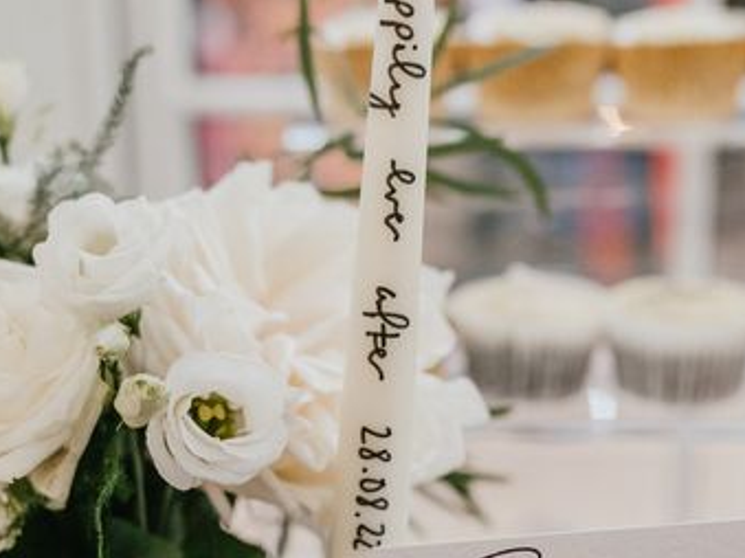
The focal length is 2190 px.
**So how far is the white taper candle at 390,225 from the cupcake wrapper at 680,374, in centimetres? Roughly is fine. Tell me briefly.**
About 58 cm apart.

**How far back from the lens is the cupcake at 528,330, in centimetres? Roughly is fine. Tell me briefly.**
Its depth is about 107 cm.

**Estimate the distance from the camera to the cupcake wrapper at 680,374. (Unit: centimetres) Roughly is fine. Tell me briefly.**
That's 109 cm.

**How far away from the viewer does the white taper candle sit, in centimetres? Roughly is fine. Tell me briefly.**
About 54 cm from the camera.

